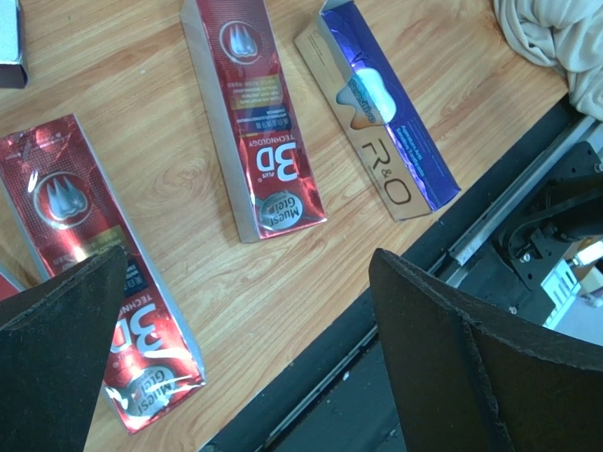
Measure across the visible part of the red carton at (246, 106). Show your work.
Actual size: about 6.4 cm
Edges: (208, 117), (289, 95)
Size in pixels = sqrt((289 - 208)^2 + (117 - 95)^2) = 84 px
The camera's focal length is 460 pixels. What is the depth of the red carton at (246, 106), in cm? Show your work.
Depth = focal length * actual size / size in pixels = 460 * 6.4 / 84 = 35.0 cm
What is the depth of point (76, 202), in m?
0.281
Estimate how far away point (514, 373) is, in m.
0.070
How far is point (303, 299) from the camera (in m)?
0.367
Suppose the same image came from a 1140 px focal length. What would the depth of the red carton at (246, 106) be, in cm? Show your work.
Depth = focal length * actual size / size in pixels = 1140 * 6.4 / 84 = 86.9 cm
